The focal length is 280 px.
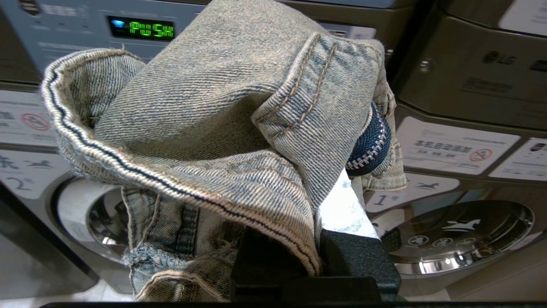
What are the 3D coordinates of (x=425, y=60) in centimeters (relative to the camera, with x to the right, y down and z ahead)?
(20.4, -12.7, 37.9)

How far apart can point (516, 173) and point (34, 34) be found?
76.0 cm

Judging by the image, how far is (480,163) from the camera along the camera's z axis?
50.1 centimetres

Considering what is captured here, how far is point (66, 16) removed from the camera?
28.7cm

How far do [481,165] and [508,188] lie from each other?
0.125 m

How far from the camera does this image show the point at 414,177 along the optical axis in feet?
1.773

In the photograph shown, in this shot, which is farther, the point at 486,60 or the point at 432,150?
the point at 432,150

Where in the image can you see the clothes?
[204, 111]

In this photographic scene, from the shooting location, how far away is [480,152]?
1.577ft

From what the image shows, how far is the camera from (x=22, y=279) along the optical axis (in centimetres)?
88.1

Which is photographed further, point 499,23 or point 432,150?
point 432,150

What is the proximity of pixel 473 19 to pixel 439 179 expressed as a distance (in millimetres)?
311

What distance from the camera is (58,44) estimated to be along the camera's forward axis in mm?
309

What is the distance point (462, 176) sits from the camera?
21.03 inches

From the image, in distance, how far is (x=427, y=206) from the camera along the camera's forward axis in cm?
62.7

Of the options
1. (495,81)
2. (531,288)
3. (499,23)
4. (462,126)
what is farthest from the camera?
(531,288)

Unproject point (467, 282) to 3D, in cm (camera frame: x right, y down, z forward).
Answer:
(80.1, 53.2, 116.0)

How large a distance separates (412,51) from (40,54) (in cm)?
46.4
